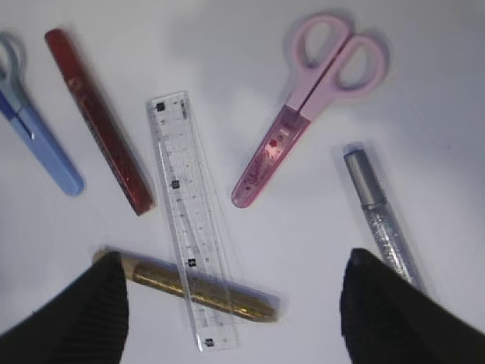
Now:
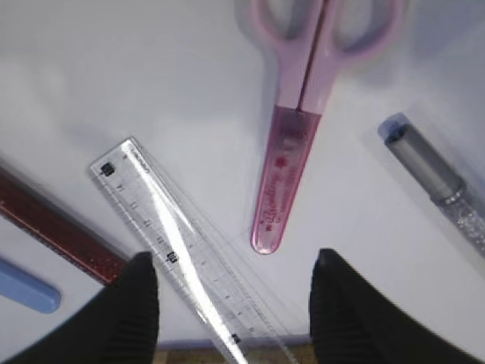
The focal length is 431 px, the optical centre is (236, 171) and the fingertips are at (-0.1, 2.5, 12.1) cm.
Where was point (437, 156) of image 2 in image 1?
[373, 176]
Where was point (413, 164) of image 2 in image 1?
[356, 176]
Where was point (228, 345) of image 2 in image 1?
[185, 265]
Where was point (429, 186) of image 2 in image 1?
[361, 193]
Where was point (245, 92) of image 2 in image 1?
[268, 89]
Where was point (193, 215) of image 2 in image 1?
[201, 160]
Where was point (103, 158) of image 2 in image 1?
[161, 98]
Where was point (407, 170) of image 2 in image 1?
[351, 179]
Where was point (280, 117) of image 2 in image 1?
[284, 113]
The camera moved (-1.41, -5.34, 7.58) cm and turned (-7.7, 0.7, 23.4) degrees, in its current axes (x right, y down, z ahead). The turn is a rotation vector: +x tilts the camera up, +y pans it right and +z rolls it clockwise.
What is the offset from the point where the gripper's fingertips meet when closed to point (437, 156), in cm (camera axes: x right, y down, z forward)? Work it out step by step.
Same point in image 1: (373, 176)
Lens distortion: small
With the camera's turn undone = (373, 176) rotated by (7.7, -0.7, -23.4) degrees = (348, 65)
Parallax in y = 65 - 156 = -91 px
Pixels from centre = 65 - 171 = -106 px
Depth = (focal length * move down - pixels from centre * move ahead) / parallax = (431 * (-5.34) - (-106) * 7.58) / (-91) = (-2301.54 - (-803.48)) / (-91) = -1498.06 / (-91) = 16.5 cm
Right of the camera = (x - centre x) * depth / focal length = (437 - 236) * 16.5 / 431 = 7.7 cm
Down from the camera = (y - centre y) * depth / focal length = (156 - 171) * 16.5 / 431 = -0.6 cm
From the fingertips = (right, down, depth) - fingertips = (7.7, -0.6, 16.5) - (-0.1, 2.5, 12.1) = (7.8, -3.1, 4.4) cm
Between the fingers? no
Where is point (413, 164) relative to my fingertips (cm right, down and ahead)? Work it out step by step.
Same point in image 1: (356, 176)
Lens distortion: small
With the camera's turn undone = (356, 176) rotated by (7.7, -0.7, -23.4) degrees = (332, 72)
Parallax in y = 72 - 164 = -92 px
Pixels from centre = 72 - 171 = -99 px
Depth = (focal length * move down - pixels from centre * move ahead) / parallax = (431 * (-5.34) - (-99) * 7.58) / (-92) = (-2301.54 - (-750.42)) / (-92) = -1551.12 / (-92) = 16.9 cm
Right of the camera = (x - centre x) * depth / focal length = (413 - 236) * 16.9 / 431 = 6.9 cm
Down from the camera = (y - centre y) * depth / focal length = (164 - 171) * 16.9 / 431 = -0.3 cm
From the fingertips = (right, down, depth) - fingertips = (6.9, -0.3, 16.9) - (-0.1, 2.5, 12.1) = (7.0, -2.8, 4.8) cm
Between the fingers? no
